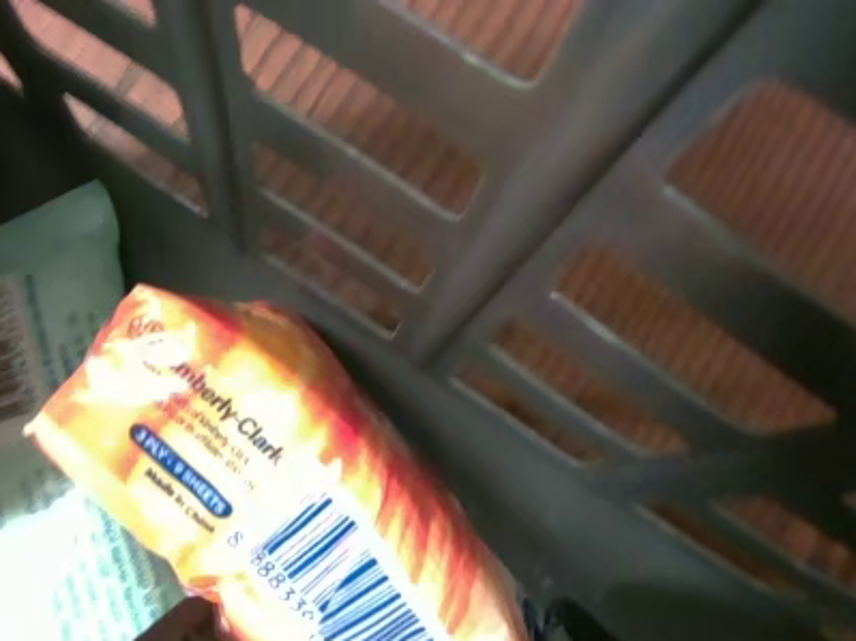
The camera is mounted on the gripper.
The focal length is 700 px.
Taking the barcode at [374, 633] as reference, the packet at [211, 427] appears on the left side in the photo.
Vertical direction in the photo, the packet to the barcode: down.
